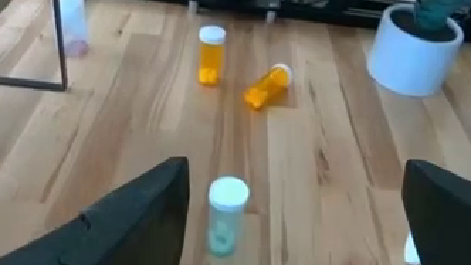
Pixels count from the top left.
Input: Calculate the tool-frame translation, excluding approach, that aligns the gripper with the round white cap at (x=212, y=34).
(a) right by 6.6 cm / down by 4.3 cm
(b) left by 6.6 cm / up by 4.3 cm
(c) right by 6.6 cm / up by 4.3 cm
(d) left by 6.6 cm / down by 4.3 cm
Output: d
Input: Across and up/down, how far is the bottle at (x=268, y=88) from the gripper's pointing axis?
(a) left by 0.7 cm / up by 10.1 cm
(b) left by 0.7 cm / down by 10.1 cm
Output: b
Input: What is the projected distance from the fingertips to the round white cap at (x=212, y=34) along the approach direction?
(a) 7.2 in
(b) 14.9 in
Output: b
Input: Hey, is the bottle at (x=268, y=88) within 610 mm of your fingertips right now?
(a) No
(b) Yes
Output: b
